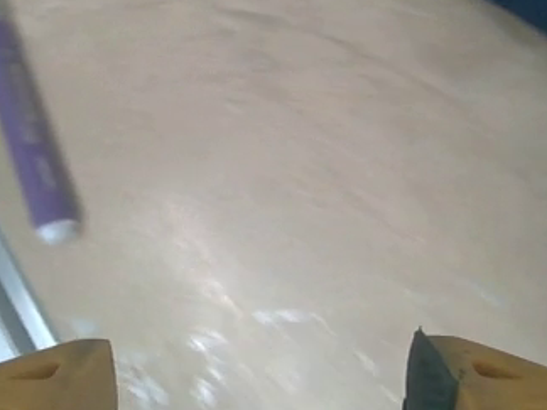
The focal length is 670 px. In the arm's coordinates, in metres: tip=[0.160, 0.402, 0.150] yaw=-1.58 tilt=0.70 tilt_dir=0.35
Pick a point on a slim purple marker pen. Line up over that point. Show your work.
Slim purple marker pen: at (21, 108)
Spot straight below the gripper: (383, 300)
Offset right in the picture ≈ -0.142 m
Offset up in the picture ≈ 0.072 m
Picture right, in the arm's axes = (cos(yaw), sin(yaw)) = (cos(-1.58), sin(-1.58)) = (-0.009, -1.000)
Picture up, in the arm's axes = (-sin(yaw), cos(yaw)) = (1.000, -0.009)
Move = offset right * picture right + offset up * picture up = -0.142 * (-0.009, -1.000) + 0.072 * (1.000, -0.009) = (0.073, 0.141) m
Goal = tip + move = (0.160, 0.402) + (0.073, 0.141) = (0.233, 0.543) m
Length of the move = sqrt(0.073^2 + 0.141^2) = 0.159 m
Lined up before moving (within 0.02 m)? 0.159 >= 0.02, so no
